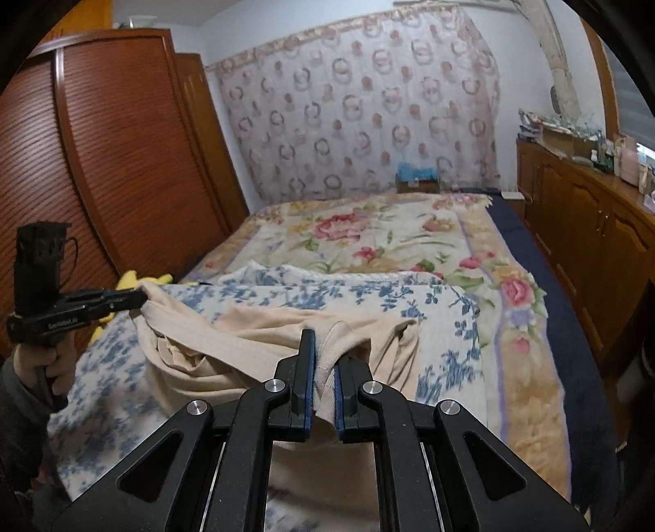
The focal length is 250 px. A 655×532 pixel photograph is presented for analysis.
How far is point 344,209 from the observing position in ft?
4.340

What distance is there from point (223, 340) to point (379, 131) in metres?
1.972

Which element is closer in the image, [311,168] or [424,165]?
[424,165]

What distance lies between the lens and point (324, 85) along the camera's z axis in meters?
1.568

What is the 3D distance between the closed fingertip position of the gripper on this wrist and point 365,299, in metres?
0.194

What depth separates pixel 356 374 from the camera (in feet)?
0.299

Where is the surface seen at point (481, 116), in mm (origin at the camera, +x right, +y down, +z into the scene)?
(1174, -1128, 1309)

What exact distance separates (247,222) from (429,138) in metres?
1.453

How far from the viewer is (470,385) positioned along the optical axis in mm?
180

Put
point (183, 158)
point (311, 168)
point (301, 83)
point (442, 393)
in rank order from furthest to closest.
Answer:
point (311, 168), point (301, 83), point (183, 158), point (442, 393)

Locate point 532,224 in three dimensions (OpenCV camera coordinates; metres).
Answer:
(1.573, -0.343, 1.365)

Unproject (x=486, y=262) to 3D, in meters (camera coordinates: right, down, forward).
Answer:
(0.540, -0.026, 0.694)

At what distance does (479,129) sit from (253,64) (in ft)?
6.225

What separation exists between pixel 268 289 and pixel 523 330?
593mm

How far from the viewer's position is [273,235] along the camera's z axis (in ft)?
4.166

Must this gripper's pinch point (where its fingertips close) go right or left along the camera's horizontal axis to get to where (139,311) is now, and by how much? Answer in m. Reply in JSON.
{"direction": "left", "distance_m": 0.182}

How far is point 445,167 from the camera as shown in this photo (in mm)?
1664

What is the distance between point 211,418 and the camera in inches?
2.47

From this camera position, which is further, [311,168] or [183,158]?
[311,168]

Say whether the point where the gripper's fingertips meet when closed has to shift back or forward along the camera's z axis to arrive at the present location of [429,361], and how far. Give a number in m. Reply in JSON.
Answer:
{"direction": "forward", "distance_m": 0.088}

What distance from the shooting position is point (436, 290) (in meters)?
0.291

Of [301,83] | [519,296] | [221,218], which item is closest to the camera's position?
[519,296]

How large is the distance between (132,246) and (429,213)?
132.9cm

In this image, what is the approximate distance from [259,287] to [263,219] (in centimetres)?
109.9

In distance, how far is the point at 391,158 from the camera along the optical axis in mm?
1794

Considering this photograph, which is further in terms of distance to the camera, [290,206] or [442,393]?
[290,206]

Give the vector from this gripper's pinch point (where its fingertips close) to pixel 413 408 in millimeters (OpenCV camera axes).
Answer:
(29, 8, -60)
